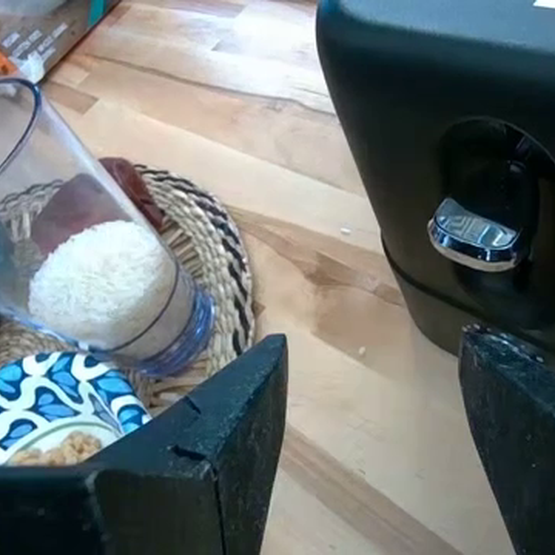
Which direction along the image's vertical axis must the gripper shift to point at the blue-and-white bowl at pixel 57,393?
down
how far till the fingertips are even with the blue-and-white bowl at pixel 57,393
12.3 centimeters
You're trying to reach the blue-and-white bowl at pixel 57,393. Move left or right?
left
